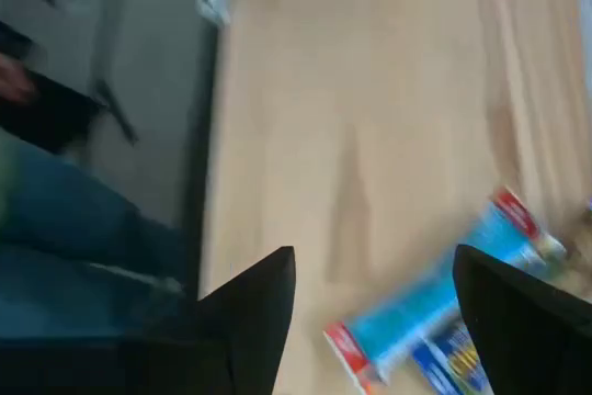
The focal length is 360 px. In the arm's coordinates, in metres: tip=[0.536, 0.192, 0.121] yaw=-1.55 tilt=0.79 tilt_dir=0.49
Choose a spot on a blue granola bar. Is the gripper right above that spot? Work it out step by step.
Blue granola bar: pixel (429, 313)
Spot straight below the gripper: (437, 285)
Gap right in the picture ≈ -0.005 m
Gap up in the picture ≈ -0.015 m
Picture right, in the arm's axes = (cos(yaw), sin(yaw)) = (cos(-1.55), sin(-1.55)) = (0.021, -1.000)
Picture up, in the arm's axes = (-sin(yaw), cos(yaw)) = (1.000, 0.021)
Move = gap right * picture right + gap up * picture up = -0.005 * (0.021, -1.000) + (-0.015) * (1.000, 0.021) = (-0.015, 0.005) m
Goal = tip + move = (0.536, 0.192) + (-0.015, 0.005) = (0.521, 0.197) m
Length of the move = sqrt((-0.015)^2 + 0.005^2) = 0.016 m
Lined up (within 0.02 m)? 0.016 < 0.02, so yes
